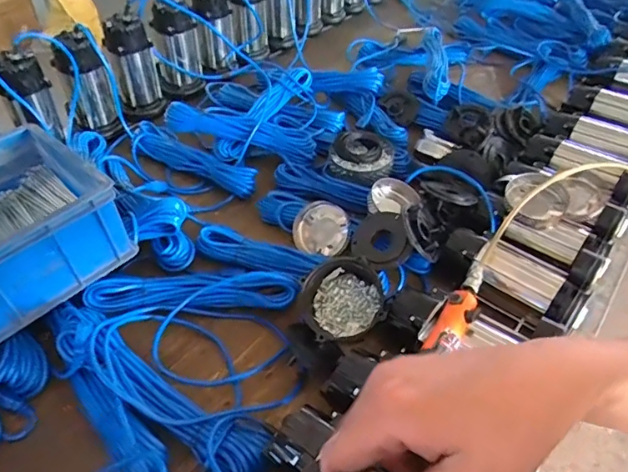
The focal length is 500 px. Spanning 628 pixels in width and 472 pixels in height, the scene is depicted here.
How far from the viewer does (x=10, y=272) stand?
0.690m

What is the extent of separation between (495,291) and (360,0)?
51.32 inches

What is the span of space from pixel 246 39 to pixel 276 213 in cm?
75.2

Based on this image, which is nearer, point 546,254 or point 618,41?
point 546,254

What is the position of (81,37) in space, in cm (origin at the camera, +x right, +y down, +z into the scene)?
(-49.5, -42.2, 107.2)

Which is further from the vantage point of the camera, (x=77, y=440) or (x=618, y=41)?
(x=618, y=41)

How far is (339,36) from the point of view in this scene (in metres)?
1.770

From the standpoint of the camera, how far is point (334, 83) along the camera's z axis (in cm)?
129.0

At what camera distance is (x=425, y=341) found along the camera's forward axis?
706mm

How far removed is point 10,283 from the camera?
2.289 feet

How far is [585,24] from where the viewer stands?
5.223 ft

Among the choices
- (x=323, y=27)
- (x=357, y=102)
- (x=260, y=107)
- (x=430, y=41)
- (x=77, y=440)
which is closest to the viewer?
(x=77, y=440)

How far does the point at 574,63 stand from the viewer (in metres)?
1.442

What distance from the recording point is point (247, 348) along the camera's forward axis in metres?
0.779

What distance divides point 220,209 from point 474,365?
84.6cm

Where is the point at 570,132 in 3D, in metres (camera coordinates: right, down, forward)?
(0.571, -0.231, 1.105)

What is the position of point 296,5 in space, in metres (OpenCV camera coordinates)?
(-0.052, -0.695, 1.502)

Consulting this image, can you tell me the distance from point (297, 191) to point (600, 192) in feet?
1.933

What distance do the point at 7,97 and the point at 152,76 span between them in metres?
0.335

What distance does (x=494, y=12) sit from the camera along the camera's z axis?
67.29 inches

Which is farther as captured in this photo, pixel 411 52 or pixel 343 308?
pixel 411 52

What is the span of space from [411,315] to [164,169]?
666 millimetres

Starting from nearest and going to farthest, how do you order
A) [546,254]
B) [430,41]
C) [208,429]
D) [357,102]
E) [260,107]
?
1. [208,429]
2. [546,254]
3. [260,107]
4. [357,102]
5. [430,41]
